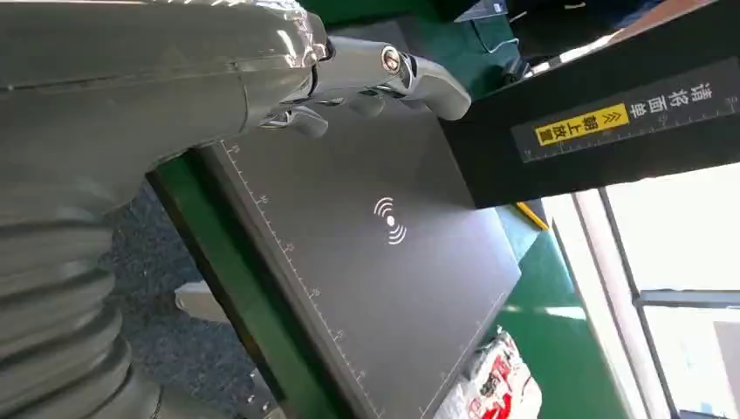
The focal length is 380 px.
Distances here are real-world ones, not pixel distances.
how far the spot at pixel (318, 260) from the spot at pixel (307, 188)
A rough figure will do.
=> 70 mm
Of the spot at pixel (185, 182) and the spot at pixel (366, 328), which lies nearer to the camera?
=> the spot at pixel (185, 182)
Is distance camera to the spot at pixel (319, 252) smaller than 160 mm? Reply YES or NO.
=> NO
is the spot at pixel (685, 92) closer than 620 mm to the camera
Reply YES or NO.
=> YES
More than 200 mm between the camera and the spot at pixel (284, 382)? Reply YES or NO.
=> YES
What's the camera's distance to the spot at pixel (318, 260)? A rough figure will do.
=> 355 mm
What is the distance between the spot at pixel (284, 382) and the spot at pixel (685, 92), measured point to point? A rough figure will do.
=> 485 mm
